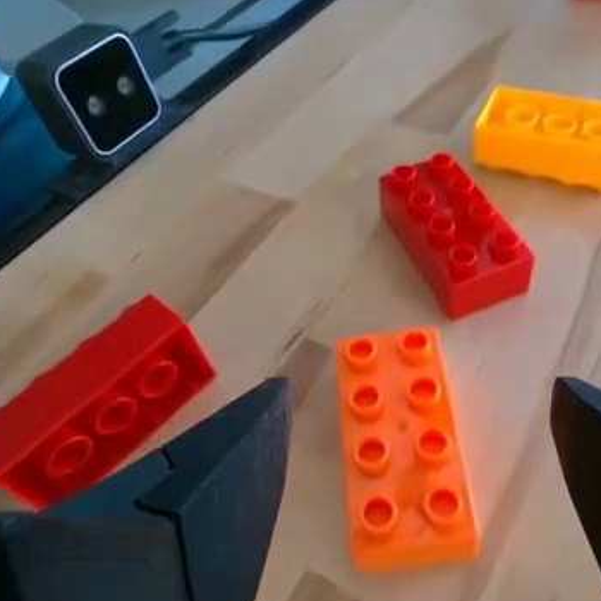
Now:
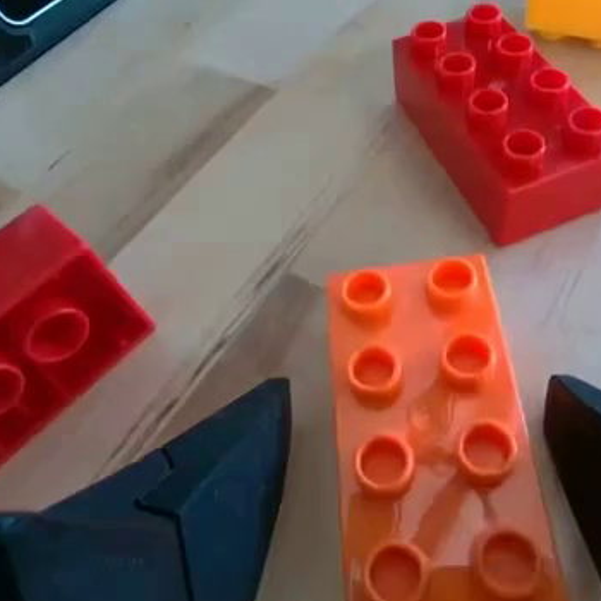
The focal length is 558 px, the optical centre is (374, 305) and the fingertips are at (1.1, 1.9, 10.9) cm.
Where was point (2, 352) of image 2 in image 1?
[126, 391]
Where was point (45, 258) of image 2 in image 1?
[157, 330]
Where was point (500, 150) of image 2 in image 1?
[448, 258]
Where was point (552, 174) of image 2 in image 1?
[481, 274]
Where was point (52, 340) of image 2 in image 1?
[154, 383]
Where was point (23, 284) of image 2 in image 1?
[143, 347]
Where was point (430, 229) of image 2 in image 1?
[404, 308]
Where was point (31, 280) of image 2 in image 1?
[149, 345]
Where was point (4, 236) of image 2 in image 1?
[130, 315]
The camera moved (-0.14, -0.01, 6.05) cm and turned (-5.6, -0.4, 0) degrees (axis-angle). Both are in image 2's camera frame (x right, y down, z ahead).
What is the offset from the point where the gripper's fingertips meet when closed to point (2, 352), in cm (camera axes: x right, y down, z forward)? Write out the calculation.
Match in image 1: (126, 391)
Lens distortion: small
With the camera's turn undone = (126, 391) rotated by (5.6, 0.4, 0) degrees = (133, 336)
Shift in x = 133 − 2 = 131 px
Pixels from centre = 133 − 374 = -241 px
Depth = (focal length × move right − pixels from centre × move ahead) ÷ shift = (558 × (-0.14) − (-241) × 6.05) ÷ 131 = (-78.12 − (-1458.05)) ÷ 131 = 1379.93 ÷ 131 = 10.5 cm
Right of the camera = (x − centre x) × depth ÷ focal length = (2 − 374) × 10.5 ÷ 558 = -7.0 cm
Down from the camera = (y − centre y) × depth ÷ focal length = (352 − 305) × 10.5 ÷ 558 = 0.9 cm
Offset = (right, down, depth) − fingertips = (-7.0, 0.9, 10.5) − (1.1, 1.9, 10.9) = (-8.1, -1.0, -0.4) cm
Would the fingertips close on that exact spot? no
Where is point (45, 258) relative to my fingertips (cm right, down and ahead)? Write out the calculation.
Match in image 1: (157, 330)
Lens distortion: small
With the camera's turn undone = (157, 330) rotated by (5.6, 0.4, 0) degrees = (161, 275)
Shift in x = 161 − 45 = 116 px
Pixels from centre = 161 − 374 = -213 px
Depth = (focal length × move right − pixels from centre × move ahead) ÷ shift = (558 × (-0.14) − (-213) × 6.05) ÷ 116 = (-78.12 − (-1288.65)) ÷ 116 = 1210.53 ÷ 116 = 10.4 cm
Right of the camera = (x − centre x) × depth ÷ focal length = (45 − 374) × 10.4 ÷ 558 = -6.1 cm
Down from the camera = (y − centre y) × depth ÷ focal length = (258 − 305) × 10.4 ÷ 558 = -0.9 cm
Offset = (right, down, depth) − fingertips = (-6.1, -0.9, 10.4) − (1.1, 1.9, 10.9) = (-7.2, -2.8, -0.5) cm
Would the fingertips close on that exact spot? no
